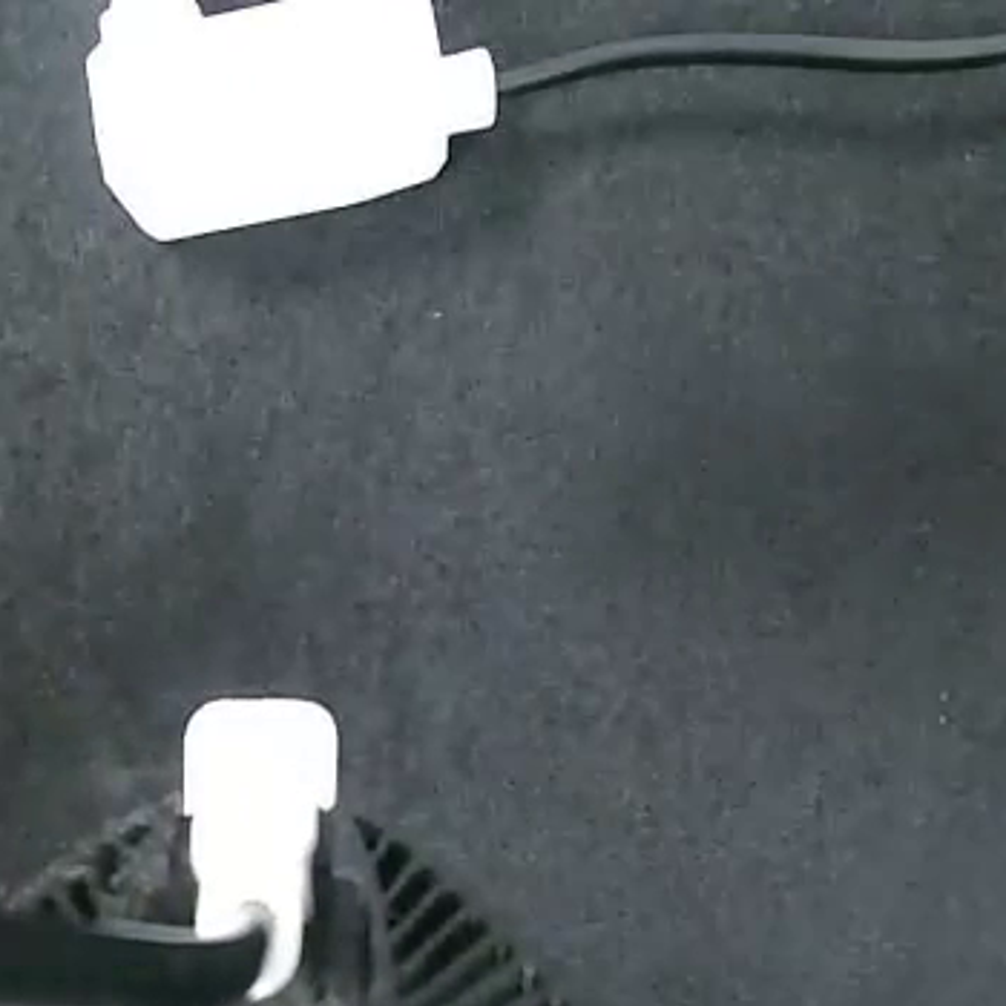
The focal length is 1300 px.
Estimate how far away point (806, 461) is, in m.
0.20
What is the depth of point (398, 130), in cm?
18.7
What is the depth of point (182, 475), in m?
0.21
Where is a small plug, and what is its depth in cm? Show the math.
Pixel: (260, 780)
Edges: (191, 849), (314, 849)
Size in pixels = 314 - 191 = 123 px
Actual size ≈ 1.2 cm
Distance = focal length × actual size / size in pixels = 1300 × 1.2 / 123 = 12.7 cm
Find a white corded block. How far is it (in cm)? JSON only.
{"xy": [271, 130], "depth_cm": 18.4}
